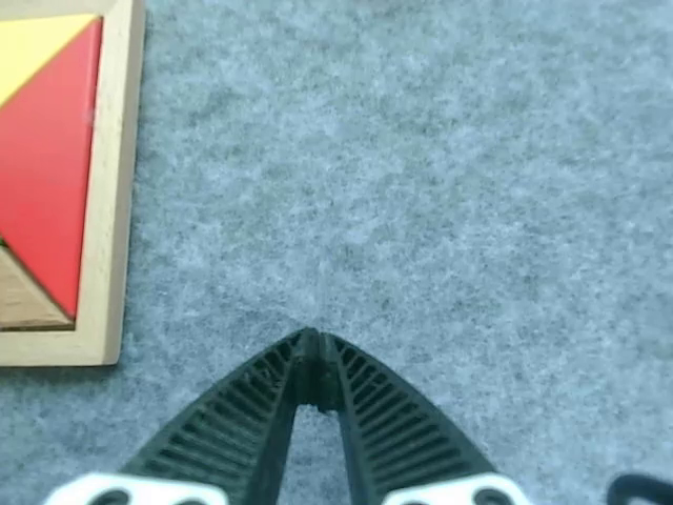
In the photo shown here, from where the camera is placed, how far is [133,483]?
0.074m

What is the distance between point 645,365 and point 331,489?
94 millimetres

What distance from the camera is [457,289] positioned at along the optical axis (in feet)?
0.461

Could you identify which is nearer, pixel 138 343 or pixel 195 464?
pixel 195 464

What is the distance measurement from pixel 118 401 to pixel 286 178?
84 mm

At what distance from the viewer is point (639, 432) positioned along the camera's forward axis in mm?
130

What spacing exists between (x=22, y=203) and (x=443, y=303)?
130 millimetres

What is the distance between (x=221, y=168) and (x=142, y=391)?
0.236 ft

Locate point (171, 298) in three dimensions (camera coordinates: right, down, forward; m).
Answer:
(-0.054, 0.014, 0.146)

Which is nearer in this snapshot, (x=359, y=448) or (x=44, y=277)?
(x=359, y=448)

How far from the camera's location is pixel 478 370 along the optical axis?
0.447ft

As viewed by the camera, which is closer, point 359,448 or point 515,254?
point 359,448

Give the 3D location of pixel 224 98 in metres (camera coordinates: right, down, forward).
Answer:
(-0.041, -0.051, 0.157)

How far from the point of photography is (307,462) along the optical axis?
13.5cm

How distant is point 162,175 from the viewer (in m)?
0.153

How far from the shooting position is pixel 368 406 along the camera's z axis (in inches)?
3.87

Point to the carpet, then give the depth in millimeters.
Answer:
(421,158), 148 millimeters

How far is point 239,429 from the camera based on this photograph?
3.50 inches
